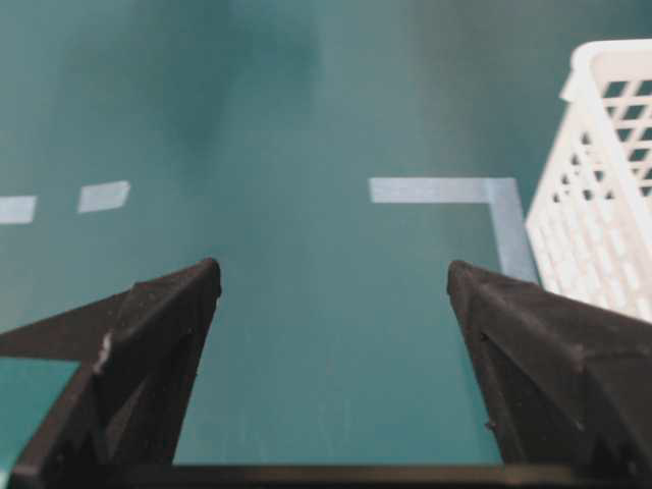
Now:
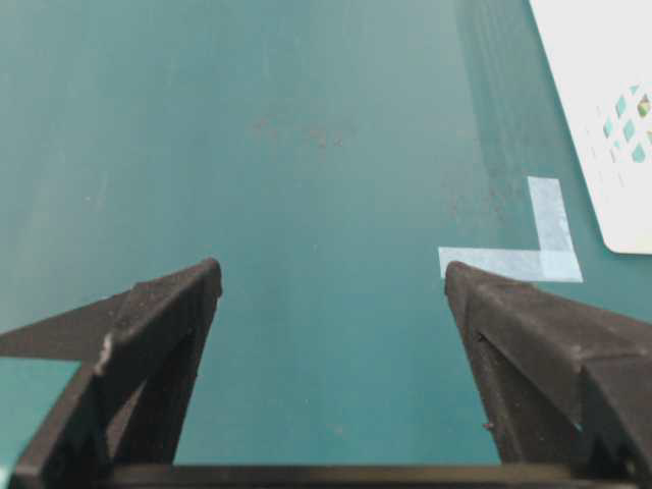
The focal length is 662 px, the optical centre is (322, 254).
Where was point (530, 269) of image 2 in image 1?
out of view
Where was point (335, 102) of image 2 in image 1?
out of view
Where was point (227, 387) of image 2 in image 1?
out of view
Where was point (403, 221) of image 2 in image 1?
out of view
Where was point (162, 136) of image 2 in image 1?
out of view
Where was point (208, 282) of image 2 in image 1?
on the gripper
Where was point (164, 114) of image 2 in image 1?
out of view
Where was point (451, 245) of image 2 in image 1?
out of view
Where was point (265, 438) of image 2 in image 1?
out of view
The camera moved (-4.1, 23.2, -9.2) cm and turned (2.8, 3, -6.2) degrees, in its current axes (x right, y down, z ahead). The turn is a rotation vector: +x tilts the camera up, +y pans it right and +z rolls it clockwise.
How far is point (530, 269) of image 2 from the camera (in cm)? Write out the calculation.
In image 1: out of view, so can't triangulate
Depth by eye ≈ 33.2 cm
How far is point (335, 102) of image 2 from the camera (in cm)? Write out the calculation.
In image 1: out of view, so can't triangulate
Depth by eye ≈ 37.4 cm
